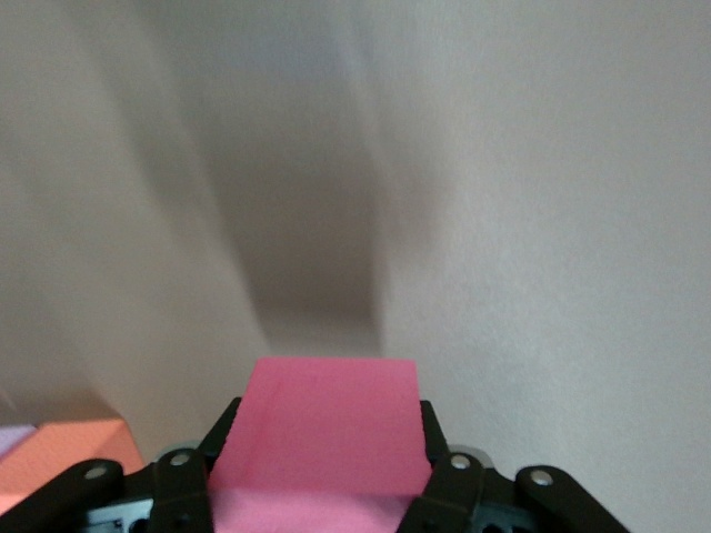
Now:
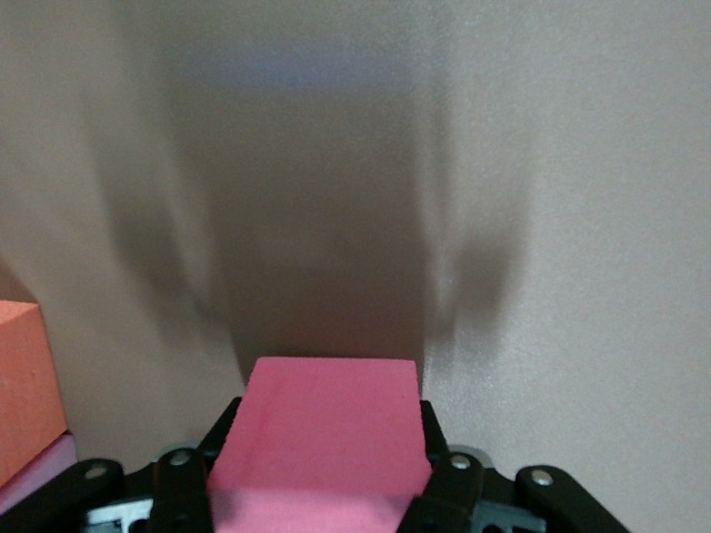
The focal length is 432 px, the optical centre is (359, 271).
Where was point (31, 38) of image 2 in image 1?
[97, 274]
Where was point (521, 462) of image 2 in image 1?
hidden
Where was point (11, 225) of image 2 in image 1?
[102, 376]
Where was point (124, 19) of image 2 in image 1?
[144, 255]
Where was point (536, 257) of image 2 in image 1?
[412, 337]
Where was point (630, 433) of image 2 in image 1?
[511, 432]
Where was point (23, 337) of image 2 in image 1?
[121, 441]
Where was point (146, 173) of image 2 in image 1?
[173, 333]
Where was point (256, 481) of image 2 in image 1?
moved
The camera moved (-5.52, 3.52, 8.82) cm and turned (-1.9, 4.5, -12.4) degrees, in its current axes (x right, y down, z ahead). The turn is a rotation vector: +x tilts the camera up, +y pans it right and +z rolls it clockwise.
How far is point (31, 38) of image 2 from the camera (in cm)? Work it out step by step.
In image 1: (97, 274)
Lens distortion: small
Corrected for the turn = (97, 274) rotated by (1.9, -4.5, 12.4) degrees = (55, 196)
Parallax in y = 196 - 38 = 158 px
Pixels from centre = 196 - 271 = -75 px
Depth = (focal length · move down - pixels from centre · move ahead) / parallax = (432 · 3.52 - (-75) · 8.82) / 158 = (1520.64 - (-661.5)) / 158 = 2182.14 / 158 = 13.8 cm
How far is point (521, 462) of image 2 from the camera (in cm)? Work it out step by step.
In image 1: hidden, so can't triangulate
Depth ≈ 16.8 cm
